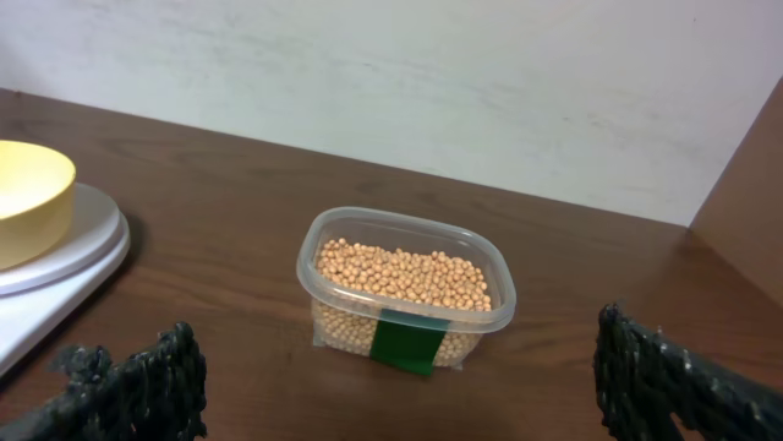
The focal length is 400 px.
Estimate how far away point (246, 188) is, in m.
0.481
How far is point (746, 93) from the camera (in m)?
0.566
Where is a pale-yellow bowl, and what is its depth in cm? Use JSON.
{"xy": [37, 169], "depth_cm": 30.1}
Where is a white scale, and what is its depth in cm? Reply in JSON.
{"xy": [50, 283], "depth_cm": 26.9}
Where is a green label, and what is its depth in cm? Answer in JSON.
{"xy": [406, 343], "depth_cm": 27.3}
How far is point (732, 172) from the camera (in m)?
0.609
